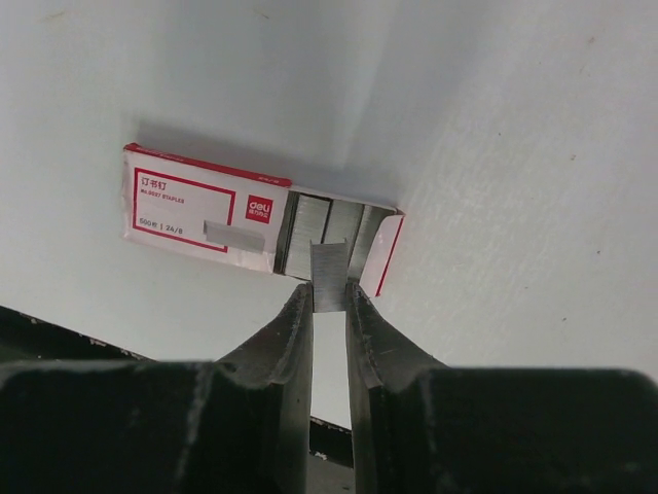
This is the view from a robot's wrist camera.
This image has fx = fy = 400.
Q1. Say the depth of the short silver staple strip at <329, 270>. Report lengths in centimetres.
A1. 14.8

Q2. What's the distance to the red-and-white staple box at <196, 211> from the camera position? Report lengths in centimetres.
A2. 16.9

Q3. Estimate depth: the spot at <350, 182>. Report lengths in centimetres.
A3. 16.7

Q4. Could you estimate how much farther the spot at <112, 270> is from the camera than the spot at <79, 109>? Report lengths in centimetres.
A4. 2.6

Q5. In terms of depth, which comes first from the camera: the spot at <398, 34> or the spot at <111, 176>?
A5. spot at <398, 34>

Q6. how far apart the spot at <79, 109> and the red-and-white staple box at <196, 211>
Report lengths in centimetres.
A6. 6.6

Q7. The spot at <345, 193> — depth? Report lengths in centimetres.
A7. 16.9

